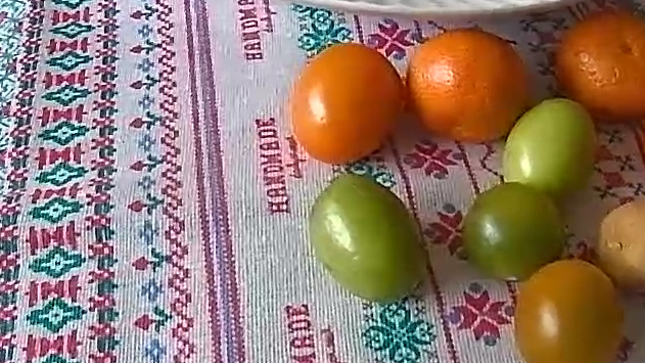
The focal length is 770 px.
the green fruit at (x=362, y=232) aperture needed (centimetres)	3.3
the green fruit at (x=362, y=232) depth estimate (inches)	7.4
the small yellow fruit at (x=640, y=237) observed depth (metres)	0.187
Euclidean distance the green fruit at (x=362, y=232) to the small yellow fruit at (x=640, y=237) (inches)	2.9
